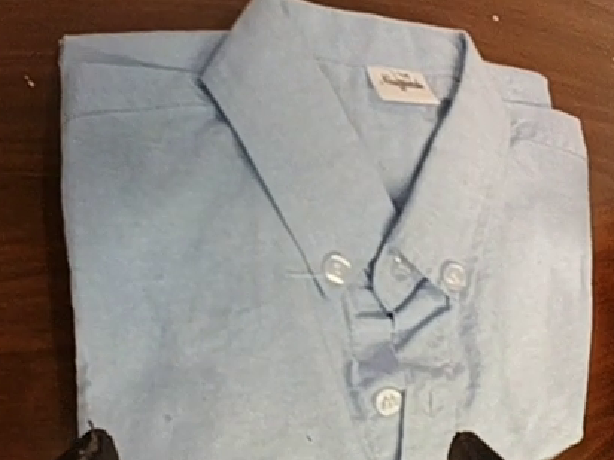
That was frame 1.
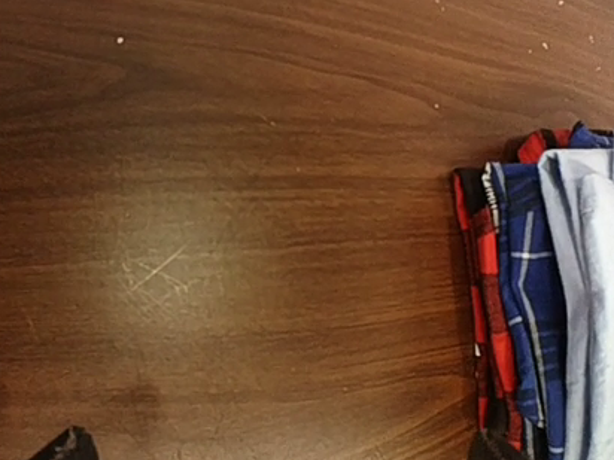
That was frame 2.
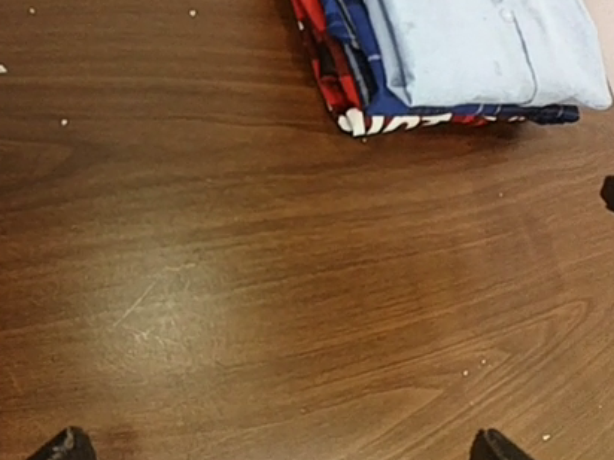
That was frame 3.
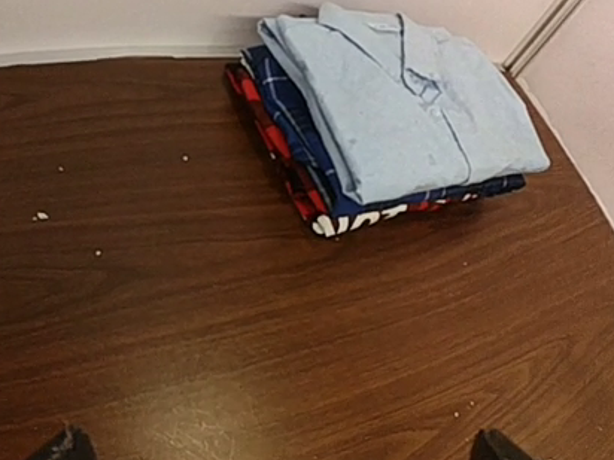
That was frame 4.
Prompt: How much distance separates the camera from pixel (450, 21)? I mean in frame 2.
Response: Pixel (450, 21) sits about 0.352m away.

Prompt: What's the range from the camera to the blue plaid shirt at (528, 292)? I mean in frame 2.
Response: Maybe 0.287m.

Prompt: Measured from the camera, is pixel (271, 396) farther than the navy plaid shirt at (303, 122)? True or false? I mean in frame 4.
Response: False

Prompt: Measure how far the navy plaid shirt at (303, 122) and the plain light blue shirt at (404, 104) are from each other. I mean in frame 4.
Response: 0.095m

